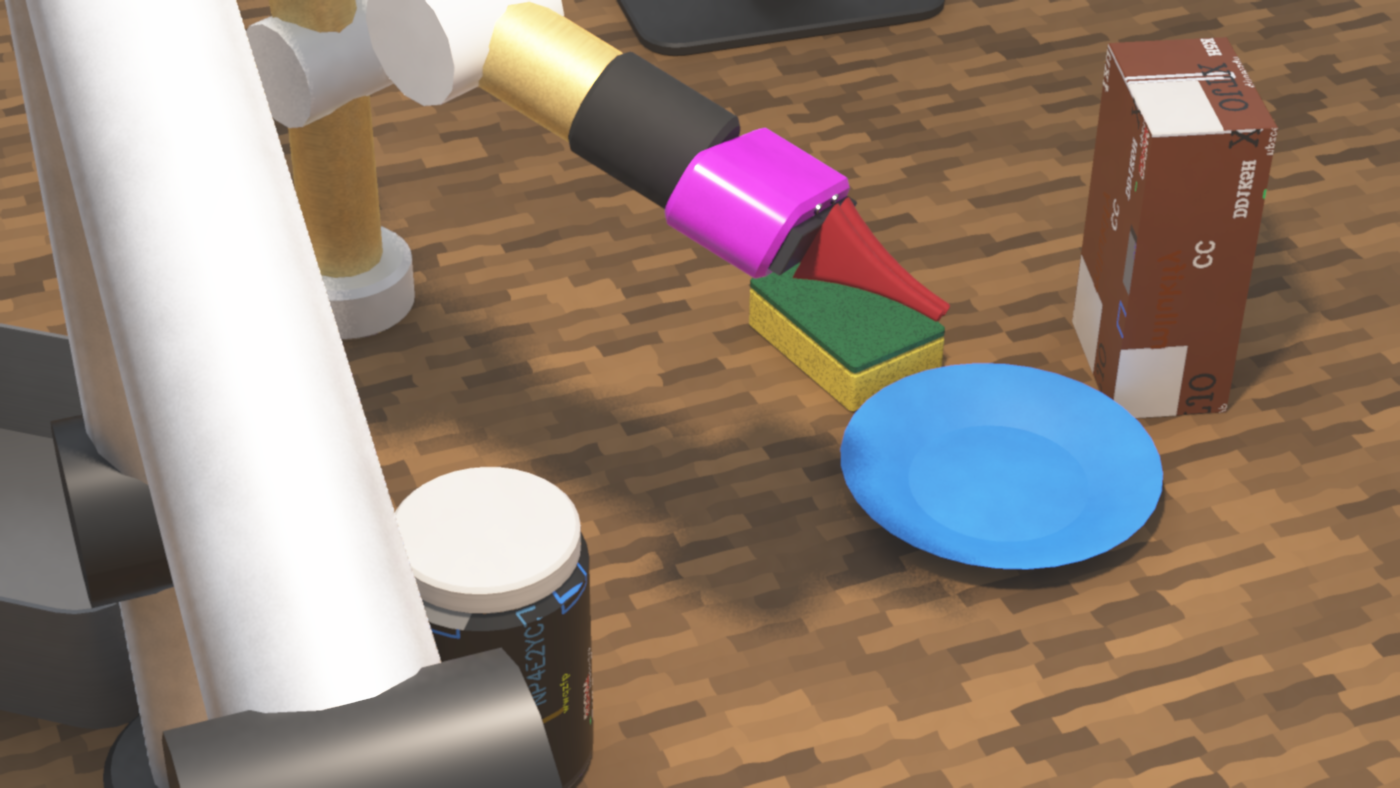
Prompt: How far back from the lens is the plate, in feet?
Response: 4 ft

